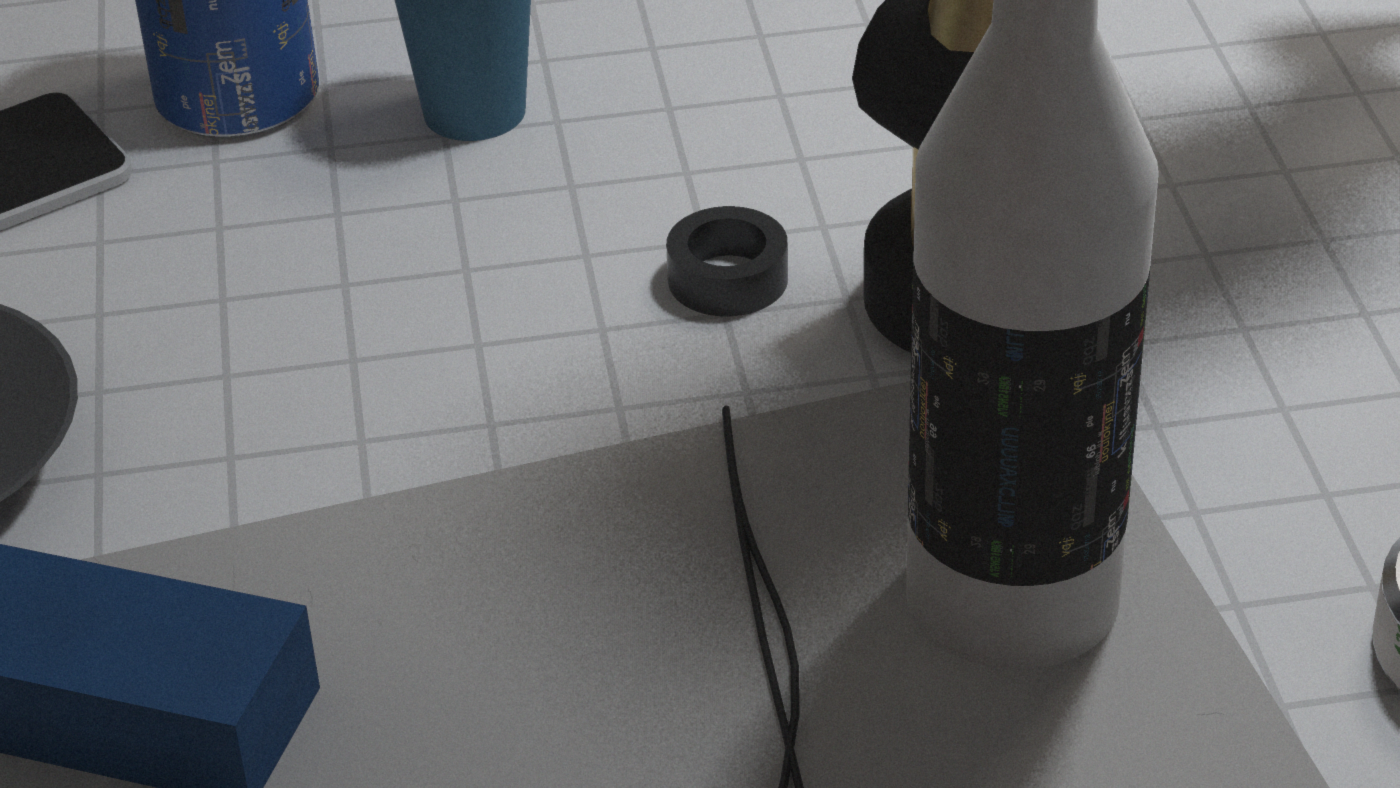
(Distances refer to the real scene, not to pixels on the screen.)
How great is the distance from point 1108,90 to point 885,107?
21.9cm

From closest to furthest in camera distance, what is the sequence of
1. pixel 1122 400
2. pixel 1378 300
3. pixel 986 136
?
pixel 986 136 < pixel 1122 400 < pixel 1378 300

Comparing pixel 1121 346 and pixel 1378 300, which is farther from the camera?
pixel 1378 300

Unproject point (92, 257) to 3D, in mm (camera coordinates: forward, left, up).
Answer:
(1178, 254, 57)

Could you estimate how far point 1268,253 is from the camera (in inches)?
45.48

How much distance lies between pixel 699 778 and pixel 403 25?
1.352ft

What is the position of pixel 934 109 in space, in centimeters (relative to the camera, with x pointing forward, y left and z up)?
(103.9, -8.7, 10.5)

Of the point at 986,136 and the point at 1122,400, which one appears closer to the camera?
the point at 986,136

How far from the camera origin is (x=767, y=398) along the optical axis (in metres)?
1.094

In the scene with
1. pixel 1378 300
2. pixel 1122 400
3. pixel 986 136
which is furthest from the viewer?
pixel 1378 300

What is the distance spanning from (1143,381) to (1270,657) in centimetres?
15.4

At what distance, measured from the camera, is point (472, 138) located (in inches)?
48.58

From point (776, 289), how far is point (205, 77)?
274 millimetres

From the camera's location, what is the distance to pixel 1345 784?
932 millimetres

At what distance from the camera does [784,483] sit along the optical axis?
3.453 feet

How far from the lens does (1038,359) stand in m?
0.886

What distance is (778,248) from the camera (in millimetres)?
1136

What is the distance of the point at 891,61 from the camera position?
1.053 m

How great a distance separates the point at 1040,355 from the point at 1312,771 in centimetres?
17.5

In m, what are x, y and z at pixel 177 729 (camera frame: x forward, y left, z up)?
(0.921, 0.171, -0.110)

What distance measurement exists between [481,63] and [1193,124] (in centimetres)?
31.1

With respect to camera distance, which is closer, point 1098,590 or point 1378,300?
point 1098,590

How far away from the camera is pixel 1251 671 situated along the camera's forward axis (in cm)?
97.0
